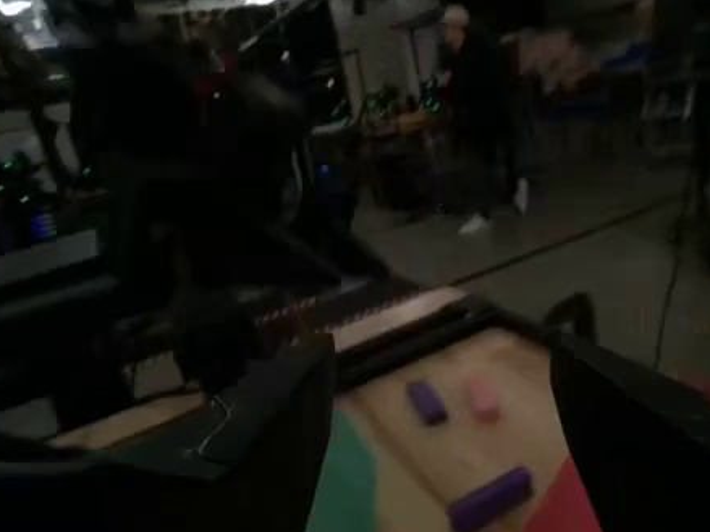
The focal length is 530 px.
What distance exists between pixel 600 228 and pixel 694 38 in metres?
1.328

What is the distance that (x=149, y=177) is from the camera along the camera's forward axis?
0.265m

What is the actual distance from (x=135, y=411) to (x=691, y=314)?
2.321m

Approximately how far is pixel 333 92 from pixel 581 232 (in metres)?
2.959

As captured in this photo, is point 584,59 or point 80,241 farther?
point 584,59

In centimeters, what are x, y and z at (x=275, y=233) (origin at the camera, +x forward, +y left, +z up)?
(28.9, 4.2, 1.7)

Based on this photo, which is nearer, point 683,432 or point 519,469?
point 683,432

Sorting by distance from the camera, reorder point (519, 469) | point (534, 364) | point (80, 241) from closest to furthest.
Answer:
point (519, 469), point (534, 364), point (80, 241)

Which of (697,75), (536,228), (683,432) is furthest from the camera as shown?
(536,228)

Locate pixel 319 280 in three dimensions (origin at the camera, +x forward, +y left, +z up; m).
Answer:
(0.284, 0.018, -0.008)

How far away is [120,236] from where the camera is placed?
27.0cm

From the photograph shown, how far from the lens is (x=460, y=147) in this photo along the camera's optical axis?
190.98 inches

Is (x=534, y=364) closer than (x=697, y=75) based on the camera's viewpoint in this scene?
Yes

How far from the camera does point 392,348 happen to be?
70.6 centimetres

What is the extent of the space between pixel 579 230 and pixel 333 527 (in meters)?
3.476

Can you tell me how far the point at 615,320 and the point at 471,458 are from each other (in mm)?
2111

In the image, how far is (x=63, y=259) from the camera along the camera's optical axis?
0.899 metres

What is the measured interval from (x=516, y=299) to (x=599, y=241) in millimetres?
944

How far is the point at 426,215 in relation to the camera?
188.71 inches

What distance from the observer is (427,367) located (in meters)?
0.669

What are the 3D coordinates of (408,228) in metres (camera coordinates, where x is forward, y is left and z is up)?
(4.505, -0.467, 0.319)

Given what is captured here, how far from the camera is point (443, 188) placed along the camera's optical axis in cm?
489.9

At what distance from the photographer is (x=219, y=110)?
331 millimetres
